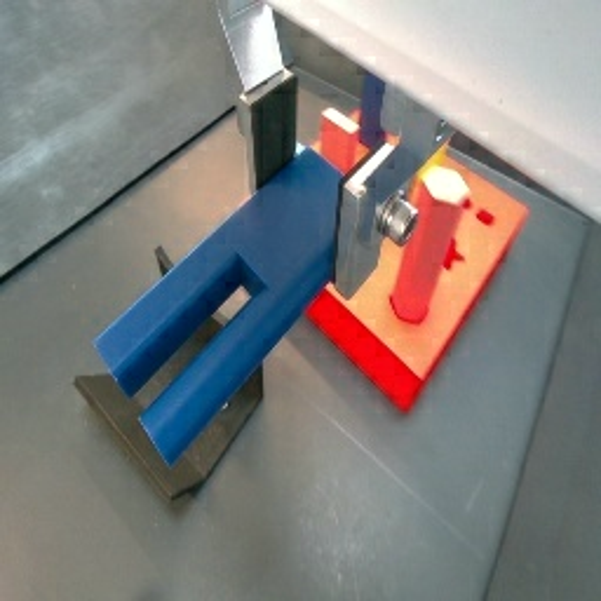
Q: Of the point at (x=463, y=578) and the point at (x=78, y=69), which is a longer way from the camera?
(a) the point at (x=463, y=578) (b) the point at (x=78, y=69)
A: (b)
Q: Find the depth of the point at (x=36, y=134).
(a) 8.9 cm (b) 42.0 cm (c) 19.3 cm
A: (b)
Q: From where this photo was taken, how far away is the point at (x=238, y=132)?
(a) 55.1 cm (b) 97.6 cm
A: (a)
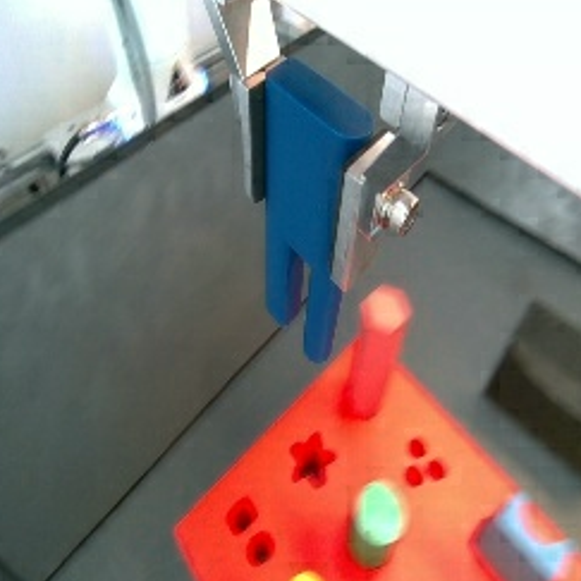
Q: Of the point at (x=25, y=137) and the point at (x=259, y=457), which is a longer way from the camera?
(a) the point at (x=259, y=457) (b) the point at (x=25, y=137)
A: (b)
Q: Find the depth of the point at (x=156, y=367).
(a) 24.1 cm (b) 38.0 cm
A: (b)
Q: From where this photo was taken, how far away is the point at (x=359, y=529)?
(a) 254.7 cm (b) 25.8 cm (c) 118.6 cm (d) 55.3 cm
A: (b)
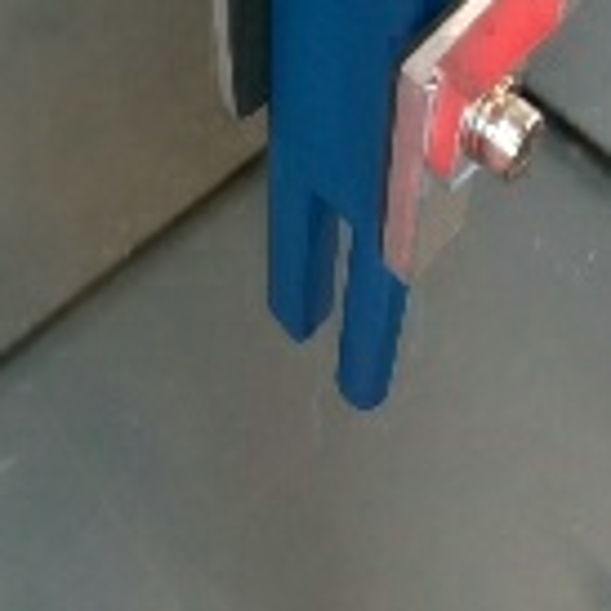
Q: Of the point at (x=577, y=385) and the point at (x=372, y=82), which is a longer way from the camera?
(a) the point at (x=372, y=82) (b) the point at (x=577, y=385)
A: (b)
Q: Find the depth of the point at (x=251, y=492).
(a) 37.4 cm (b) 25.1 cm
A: (b)
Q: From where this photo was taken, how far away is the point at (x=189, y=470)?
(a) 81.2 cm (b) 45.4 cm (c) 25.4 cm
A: (c)
